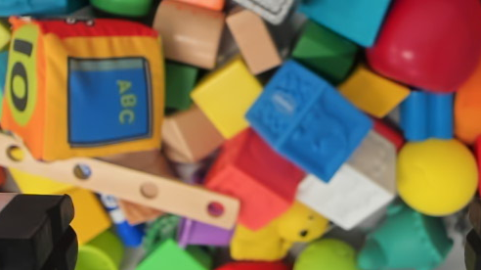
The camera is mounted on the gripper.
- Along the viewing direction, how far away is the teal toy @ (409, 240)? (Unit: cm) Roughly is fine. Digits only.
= 38
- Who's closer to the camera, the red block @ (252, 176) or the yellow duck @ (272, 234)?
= red block
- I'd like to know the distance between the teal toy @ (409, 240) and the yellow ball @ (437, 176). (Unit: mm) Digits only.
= 61
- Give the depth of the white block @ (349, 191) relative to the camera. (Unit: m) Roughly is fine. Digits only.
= 0.36
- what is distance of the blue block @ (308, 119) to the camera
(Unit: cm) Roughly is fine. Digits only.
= 31
